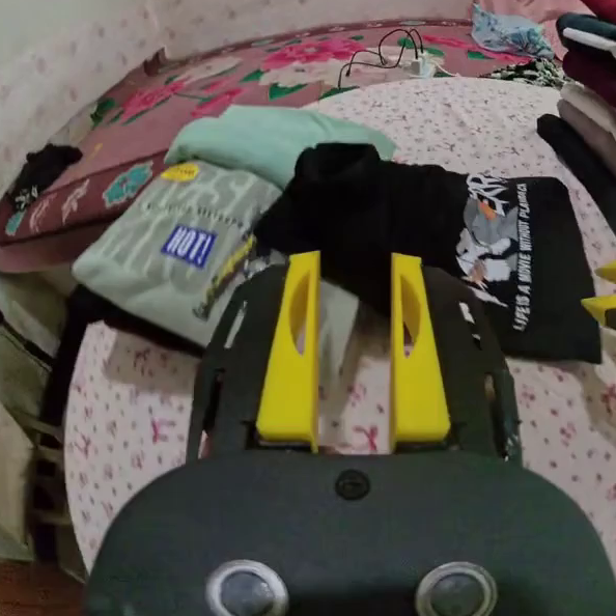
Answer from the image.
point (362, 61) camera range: 34 in
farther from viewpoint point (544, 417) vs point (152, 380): Point (152, 380)
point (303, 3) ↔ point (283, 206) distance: 101 in
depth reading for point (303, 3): 59 in
